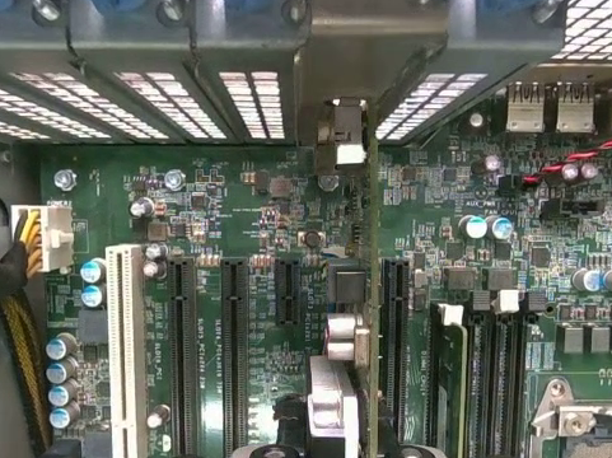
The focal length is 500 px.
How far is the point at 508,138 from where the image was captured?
7.60 inches

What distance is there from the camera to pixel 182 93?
0.115m

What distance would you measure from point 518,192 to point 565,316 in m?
0.052

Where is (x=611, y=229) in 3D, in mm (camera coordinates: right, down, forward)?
(119, 0, 195)

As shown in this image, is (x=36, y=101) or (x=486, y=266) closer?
(x=36, y=101)

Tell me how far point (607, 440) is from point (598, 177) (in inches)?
4.12

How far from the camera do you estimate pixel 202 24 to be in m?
0.084

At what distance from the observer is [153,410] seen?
189 millimetres

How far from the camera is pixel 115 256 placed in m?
0.178

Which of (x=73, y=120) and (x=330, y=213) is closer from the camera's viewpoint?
(x=73, y=120)

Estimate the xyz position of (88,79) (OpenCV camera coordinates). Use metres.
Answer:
(-0.044, -0.030, 0.103)

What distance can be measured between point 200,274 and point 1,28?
12.1 centimetres

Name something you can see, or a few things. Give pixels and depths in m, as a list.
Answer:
- gpu [333,398]: 0.125 m
- motherboard [239,206]: 0.192 m

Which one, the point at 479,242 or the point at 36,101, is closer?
the point at 36,101

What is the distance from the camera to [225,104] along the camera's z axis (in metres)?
0.127

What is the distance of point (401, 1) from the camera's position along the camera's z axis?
8.2 cm

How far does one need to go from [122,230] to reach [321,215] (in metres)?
0.076

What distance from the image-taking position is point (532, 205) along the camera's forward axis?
0.195 metres
